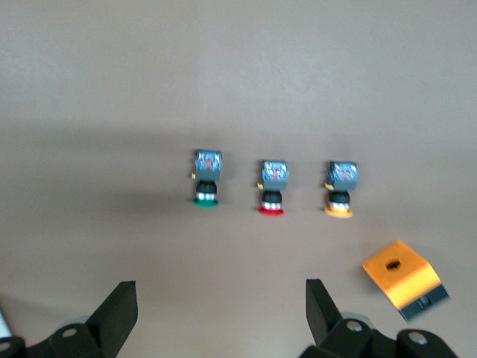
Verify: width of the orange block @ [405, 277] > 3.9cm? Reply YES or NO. YES.
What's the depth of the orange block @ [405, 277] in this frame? 39.3cm.
